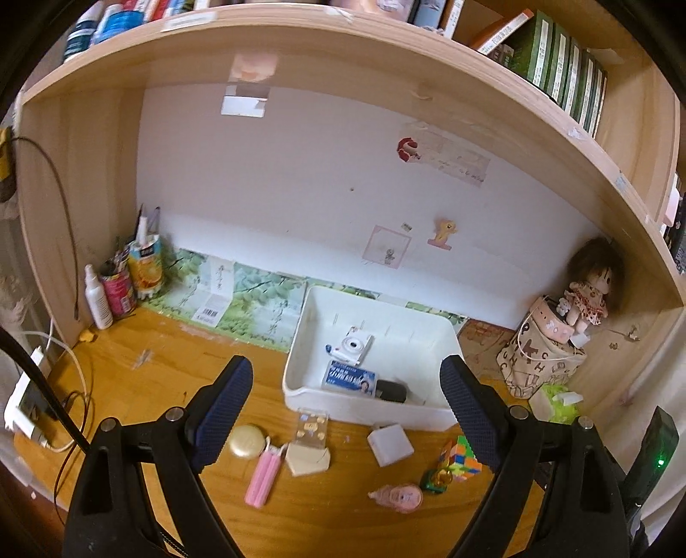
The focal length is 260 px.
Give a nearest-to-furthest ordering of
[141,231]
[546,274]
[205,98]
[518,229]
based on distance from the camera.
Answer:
1. [205,98]
2. [141,231]
3. [518,229]
4. [546,274]

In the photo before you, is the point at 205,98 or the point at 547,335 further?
the point at 547,335

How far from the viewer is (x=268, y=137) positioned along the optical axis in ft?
1.23

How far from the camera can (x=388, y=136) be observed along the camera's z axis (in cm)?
36.9

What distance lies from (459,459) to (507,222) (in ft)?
1.40

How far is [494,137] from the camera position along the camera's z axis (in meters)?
0.34

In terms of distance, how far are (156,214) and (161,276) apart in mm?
135

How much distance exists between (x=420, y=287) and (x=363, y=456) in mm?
335

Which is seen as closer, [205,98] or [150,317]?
[205,98]

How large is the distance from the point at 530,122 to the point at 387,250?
375mm

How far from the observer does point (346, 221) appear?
45.3cm

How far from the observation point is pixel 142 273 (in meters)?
0.42

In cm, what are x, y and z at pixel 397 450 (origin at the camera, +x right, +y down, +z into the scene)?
(8.0, 24.1, 33.0)

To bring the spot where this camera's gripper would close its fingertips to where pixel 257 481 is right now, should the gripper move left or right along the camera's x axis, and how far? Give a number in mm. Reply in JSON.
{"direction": "left", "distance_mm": 107}

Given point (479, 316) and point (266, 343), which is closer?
point (266, 343)

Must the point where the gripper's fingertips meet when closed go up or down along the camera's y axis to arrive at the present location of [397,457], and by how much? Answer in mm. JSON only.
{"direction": "down", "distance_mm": 213}

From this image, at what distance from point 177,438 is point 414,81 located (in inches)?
18.71

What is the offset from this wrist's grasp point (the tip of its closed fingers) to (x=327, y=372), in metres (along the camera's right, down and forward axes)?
(-0.026, 0.107, 0.292)

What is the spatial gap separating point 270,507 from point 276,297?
1.322 feet

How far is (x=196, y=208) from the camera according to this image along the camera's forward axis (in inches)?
17.45

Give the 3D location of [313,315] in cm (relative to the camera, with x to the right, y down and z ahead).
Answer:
(-6.3, 6.0, 55.3)

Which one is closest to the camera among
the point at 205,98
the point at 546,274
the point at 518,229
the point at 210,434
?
the point at 210,434

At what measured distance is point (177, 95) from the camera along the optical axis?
317mm

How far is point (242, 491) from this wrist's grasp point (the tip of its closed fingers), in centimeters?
29.1

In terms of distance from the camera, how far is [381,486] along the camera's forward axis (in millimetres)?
299

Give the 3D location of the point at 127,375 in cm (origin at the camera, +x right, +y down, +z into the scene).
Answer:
(-36.6, 15.0, 31.4)

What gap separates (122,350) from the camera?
346 millimetres
